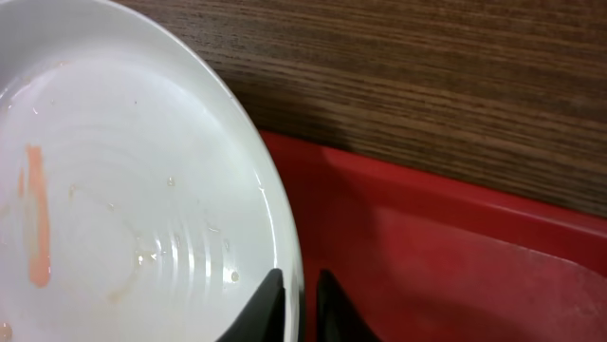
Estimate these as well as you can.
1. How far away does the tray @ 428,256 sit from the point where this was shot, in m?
about 0.107 m
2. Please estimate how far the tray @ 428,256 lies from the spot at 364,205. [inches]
about 1.1 in
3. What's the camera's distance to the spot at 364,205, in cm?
about 11.2 cm
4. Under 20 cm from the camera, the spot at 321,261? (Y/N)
Y
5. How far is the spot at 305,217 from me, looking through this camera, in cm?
about 11.8 cm
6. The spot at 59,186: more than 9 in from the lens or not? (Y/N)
N
